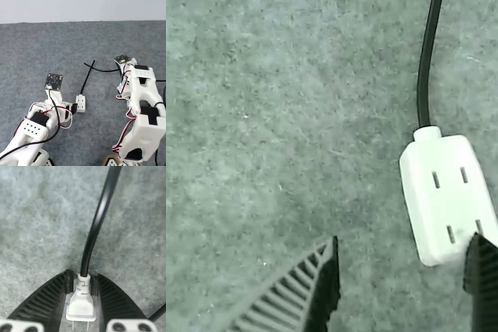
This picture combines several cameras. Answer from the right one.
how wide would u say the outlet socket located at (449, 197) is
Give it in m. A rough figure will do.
Approximately 0.03 m.
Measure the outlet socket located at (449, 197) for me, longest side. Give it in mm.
Approximately 55 mm.
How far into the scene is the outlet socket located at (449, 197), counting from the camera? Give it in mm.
Approximately 158 mm.
